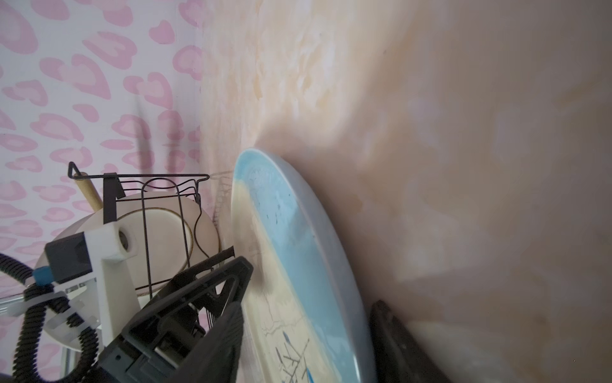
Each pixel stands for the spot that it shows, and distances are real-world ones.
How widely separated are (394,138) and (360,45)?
0.132 feet

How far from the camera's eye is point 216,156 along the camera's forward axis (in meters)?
0.347

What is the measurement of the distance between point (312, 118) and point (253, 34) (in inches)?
4.23

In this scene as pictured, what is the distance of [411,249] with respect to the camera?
0.078 metres

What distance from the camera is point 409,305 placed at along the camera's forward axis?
3.20 inches

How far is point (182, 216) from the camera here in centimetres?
36.5

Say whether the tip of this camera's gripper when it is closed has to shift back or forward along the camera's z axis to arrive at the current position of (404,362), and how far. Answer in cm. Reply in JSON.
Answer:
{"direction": "back", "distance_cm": 3.5}

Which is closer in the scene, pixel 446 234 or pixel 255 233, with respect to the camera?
pixel 446 234

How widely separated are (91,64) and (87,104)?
7.5cm

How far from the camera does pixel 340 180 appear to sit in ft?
0.349

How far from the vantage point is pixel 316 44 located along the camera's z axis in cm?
11.0

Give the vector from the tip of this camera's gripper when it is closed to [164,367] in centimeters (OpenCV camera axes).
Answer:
(-8.6, 5.2, 3.9)

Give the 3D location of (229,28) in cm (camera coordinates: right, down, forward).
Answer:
(-7.7, -15.9, 22.0)

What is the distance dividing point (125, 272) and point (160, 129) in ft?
1.238

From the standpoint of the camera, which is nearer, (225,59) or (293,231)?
(293,231)

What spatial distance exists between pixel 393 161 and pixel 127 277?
23.3cm

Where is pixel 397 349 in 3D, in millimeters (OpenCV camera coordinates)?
(28, 44, 64)

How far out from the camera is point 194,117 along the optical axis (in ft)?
1.571

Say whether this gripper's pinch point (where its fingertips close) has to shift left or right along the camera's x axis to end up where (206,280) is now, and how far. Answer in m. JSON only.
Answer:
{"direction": "left", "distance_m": 0.071}

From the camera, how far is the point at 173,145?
0.510m

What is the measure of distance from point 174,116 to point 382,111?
19.80 inches

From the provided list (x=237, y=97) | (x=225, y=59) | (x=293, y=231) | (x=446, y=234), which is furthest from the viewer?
(x=225, y=59)

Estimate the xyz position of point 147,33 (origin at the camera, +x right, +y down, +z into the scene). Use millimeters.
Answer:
(-250, -239, 342)

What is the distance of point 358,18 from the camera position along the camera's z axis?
8.7 cm

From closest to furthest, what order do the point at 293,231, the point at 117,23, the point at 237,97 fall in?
the point at 293,231, the point at 237,97, the point at 117,23

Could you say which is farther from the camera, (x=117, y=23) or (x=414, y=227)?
(x=117, y=23)

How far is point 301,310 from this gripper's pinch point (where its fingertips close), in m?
0.056
